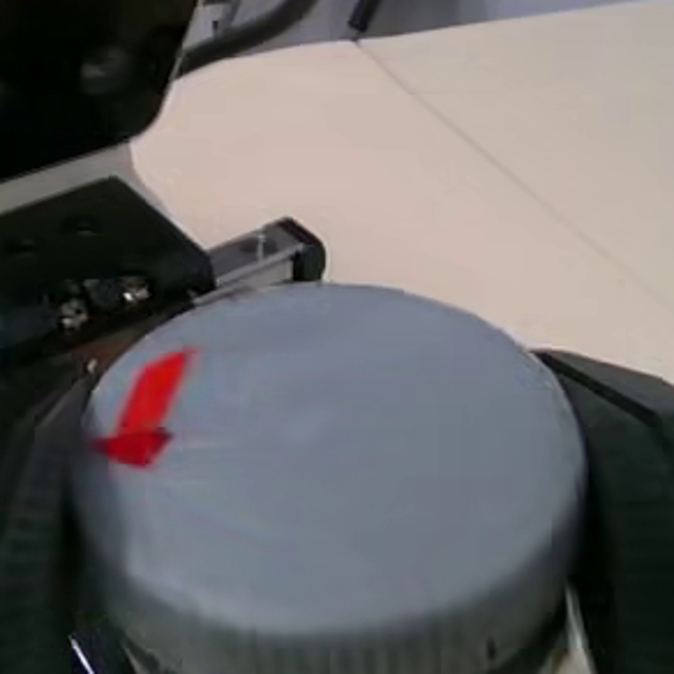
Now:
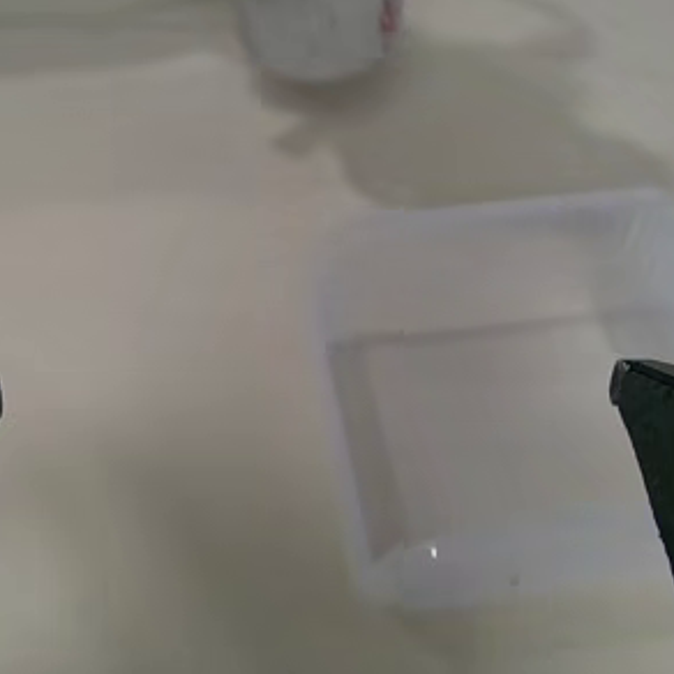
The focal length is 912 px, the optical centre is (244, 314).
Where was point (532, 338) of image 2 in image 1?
out of view
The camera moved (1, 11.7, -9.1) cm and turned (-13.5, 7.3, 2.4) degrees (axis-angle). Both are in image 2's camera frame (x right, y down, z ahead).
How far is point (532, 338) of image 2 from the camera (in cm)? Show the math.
In image 1: out of view, so can't triangulate
Depth by eye ≈ 27.3 cm
